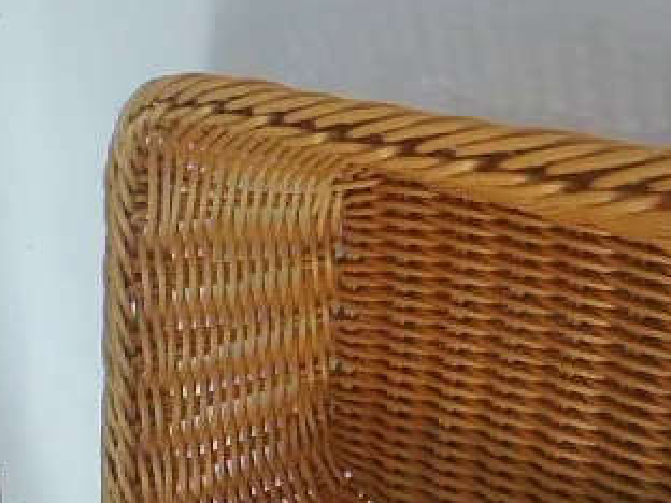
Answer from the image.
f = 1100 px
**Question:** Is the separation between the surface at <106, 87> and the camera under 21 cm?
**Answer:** no

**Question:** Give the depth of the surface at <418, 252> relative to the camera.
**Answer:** 35.8 cm

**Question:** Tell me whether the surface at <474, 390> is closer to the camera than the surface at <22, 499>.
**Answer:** yes

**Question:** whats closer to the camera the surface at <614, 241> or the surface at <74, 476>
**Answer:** the surface at <614, 241>

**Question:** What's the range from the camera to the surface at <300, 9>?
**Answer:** 39.1 cm

